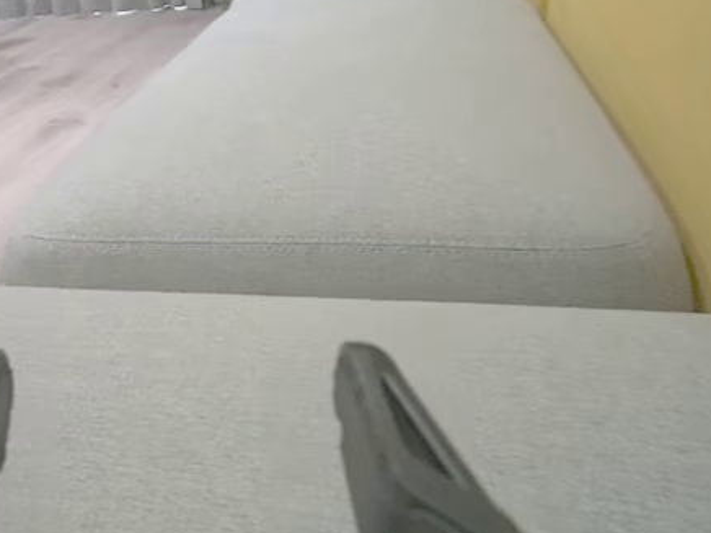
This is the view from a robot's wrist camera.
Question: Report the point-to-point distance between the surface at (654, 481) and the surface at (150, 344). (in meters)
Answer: About 0.234 meters, straight-line.

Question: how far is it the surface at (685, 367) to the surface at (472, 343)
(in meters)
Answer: About 0.092 meters, straight-line.

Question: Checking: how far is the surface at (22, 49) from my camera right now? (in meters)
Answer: 3.033 meters.

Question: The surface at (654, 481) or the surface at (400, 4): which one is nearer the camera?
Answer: That's the surface at (654, 481).

